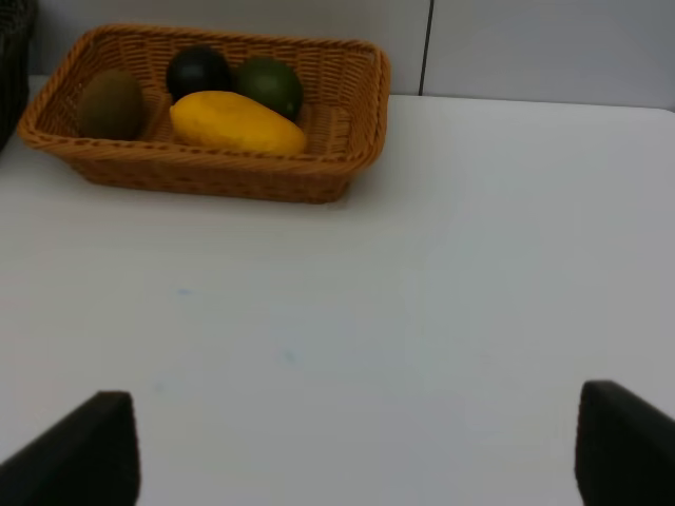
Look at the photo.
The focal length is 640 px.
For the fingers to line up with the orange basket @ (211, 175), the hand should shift 9.6 centimetres to the left.
